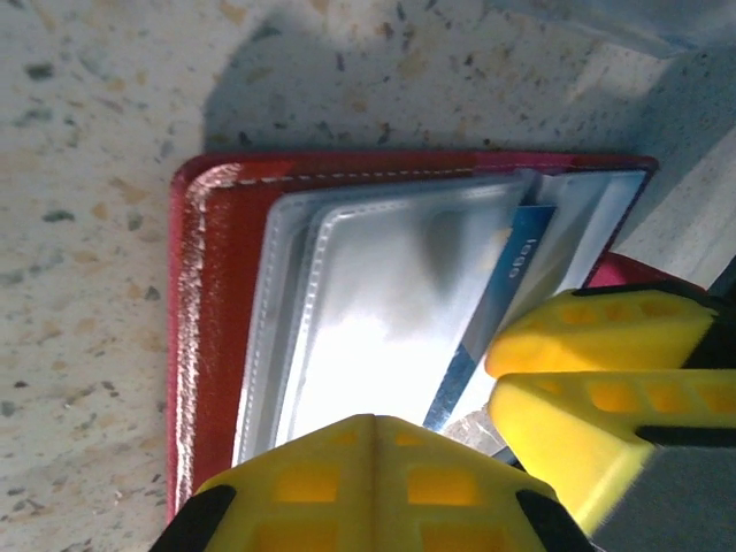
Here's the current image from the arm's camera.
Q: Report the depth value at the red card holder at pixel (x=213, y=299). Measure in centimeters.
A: 6.6 centimeters.
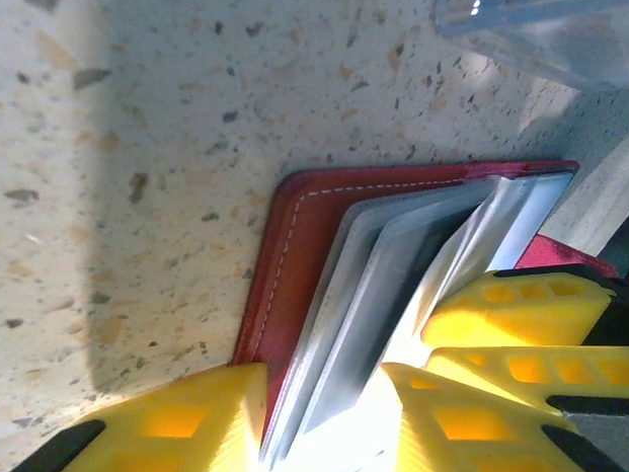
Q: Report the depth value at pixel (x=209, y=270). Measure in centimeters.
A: 6.7 centimeters.
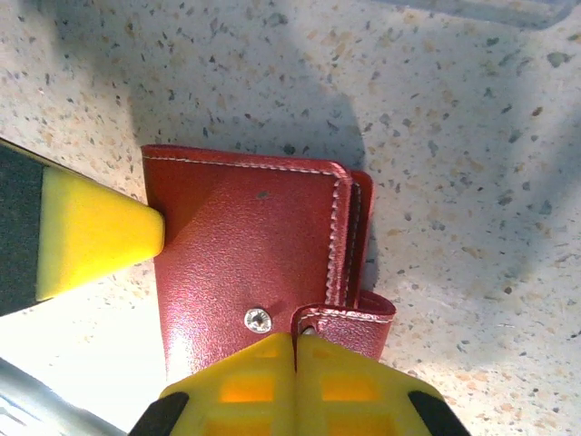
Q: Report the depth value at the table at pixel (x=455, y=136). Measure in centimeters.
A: 9.4 centimeters.
